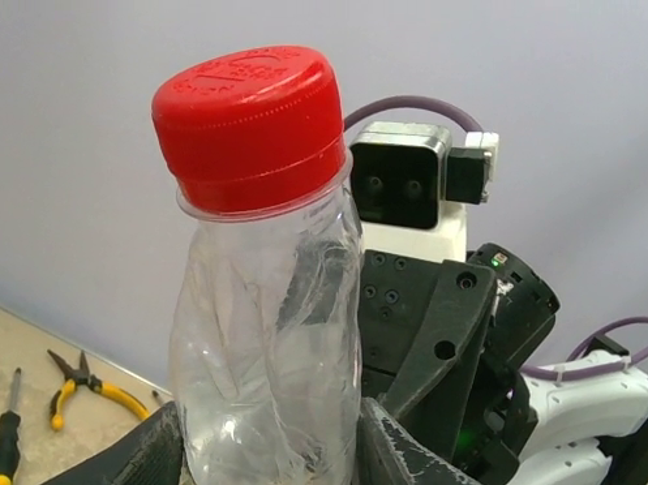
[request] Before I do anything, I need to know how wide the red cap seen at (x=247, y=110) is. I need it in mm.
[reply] about 33 mm
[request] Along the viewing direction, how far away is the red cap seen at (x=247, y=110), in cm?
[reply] about 9.2 cm
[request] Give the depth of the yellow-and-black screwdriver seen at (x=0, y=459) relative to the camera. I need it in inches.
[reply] about 19.3 in
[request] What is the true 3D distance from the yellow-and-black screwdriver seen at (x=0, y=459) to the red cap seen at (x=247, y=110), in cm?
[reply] about 50.1 cm
